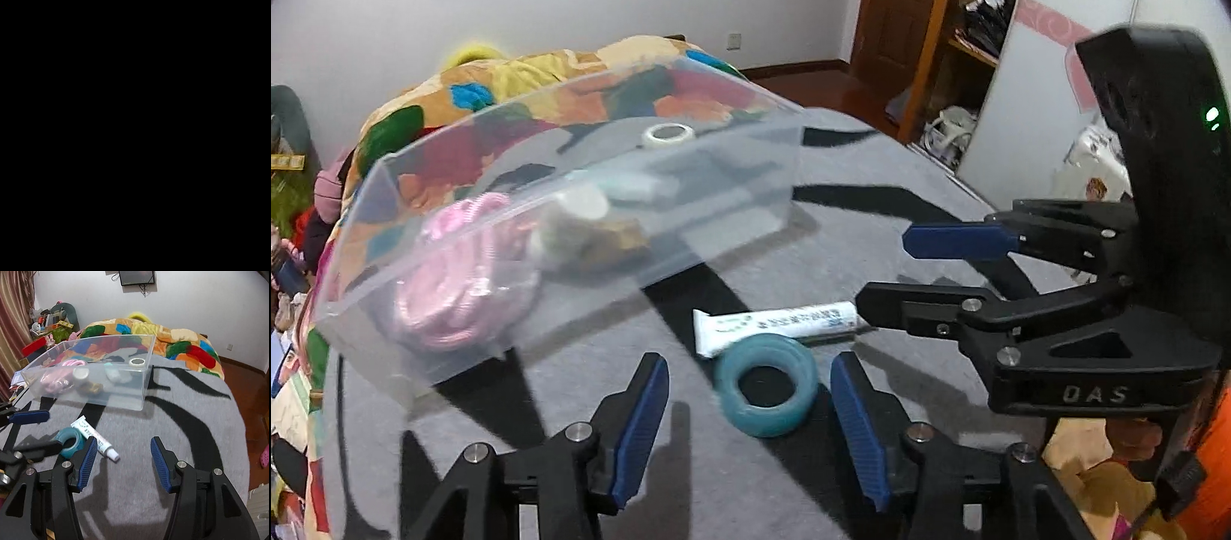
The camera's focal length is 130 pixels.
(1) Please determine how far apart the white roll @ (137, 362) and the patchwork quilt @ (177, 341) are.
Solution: approximately 54.5 cm
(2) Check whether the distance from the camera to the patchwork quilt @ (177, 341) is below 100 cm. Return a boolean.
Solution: true
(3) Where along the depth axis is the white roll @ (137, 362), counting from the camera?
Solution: approximately 25.8 cm
